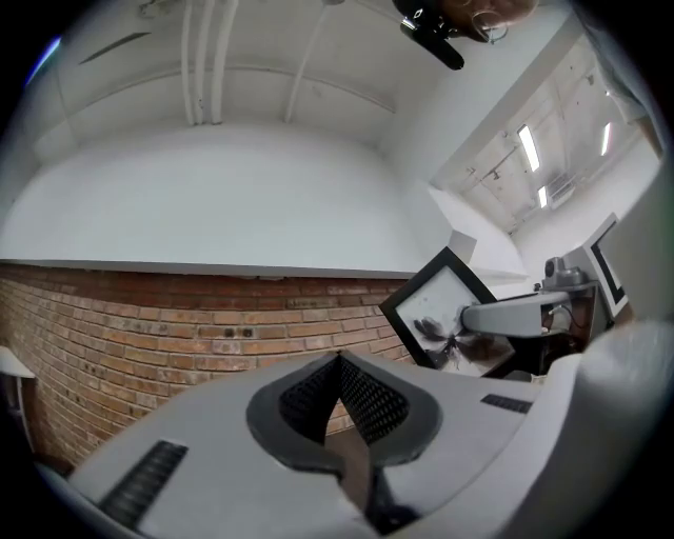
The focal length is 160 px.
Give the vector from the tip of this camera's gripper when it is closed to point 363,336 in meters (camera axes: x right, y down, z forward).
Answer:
(0.112, 0.265, 0.614)

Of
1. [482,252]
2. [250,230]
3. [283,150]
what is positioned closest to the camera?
[250,230]

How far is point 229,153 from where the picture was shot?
76.7 centimetres

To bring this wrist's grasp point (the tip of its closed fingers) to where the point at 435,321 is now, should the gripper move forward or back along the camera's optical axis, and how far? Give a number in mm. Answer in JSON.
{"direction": "forward", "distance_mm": 43}

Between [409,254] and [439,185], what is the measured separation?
828 millimetres

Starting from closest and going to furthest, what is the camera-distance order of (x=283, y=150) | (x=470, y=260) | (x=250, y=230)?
(x=250, y=230) < (x=283, y=150) < (x=470, y=260)

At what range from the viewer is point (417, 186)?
3.579 ft

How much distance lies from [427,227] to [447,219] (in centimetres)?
16.5

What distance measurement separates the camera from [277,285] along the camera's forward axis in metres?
0.686

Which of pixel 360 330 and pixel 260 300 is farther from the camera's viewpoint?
pixel 360 330

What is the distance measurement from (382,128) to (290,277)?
2.028 metres

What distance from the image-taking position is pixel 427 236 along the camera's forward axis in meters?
1.030

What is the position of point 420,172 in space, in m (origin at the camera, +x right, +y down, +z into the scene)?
(0.723, -0.871, 1.181)

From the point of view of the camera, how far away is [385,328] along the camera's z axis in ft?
2.572

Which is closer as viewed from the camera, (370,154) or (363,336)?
(363,336)

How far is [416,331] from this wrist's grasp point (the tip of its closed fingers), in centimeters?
9.4

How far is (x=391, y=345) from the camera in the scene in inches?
29.47

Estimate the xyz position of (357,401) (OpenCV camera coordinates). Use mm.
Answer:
(11, 81, 80)

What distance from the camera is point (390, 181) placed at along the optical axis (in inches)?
52.31

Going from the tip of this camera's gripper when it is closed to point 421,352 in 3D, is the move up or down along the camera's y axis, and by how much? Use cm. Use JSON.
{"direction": "down", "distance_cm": 3.7}

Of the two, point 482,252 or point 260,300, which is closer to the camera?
point 260,300

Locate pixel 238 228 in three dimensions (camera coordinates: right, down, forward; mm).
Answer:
(-417, -172, 585)

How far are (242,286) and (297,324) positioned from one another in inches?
11.40

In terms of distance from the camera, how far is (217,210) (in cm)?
58.2

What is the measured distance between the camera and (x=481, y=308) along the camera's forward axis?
0.118m

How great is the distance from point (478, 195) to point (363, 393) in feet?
11.963

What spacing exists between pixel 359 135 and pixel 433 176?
1.097 meters
